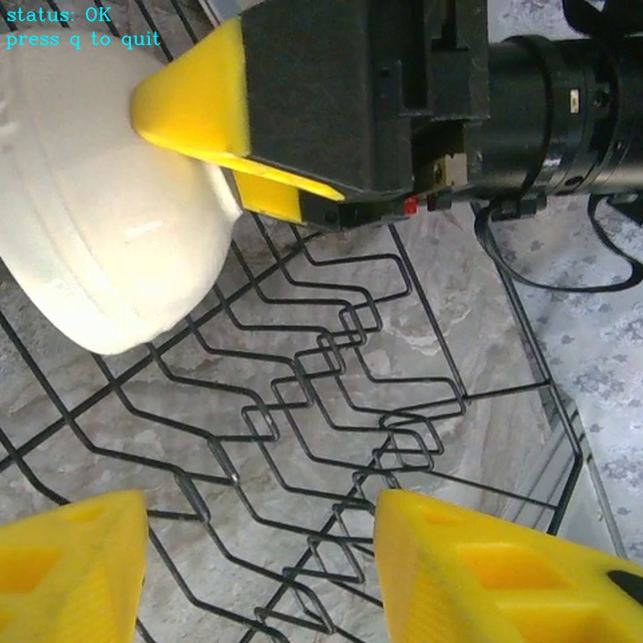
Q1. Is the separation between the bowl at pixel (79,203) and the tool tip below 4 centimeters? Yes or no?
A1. No.

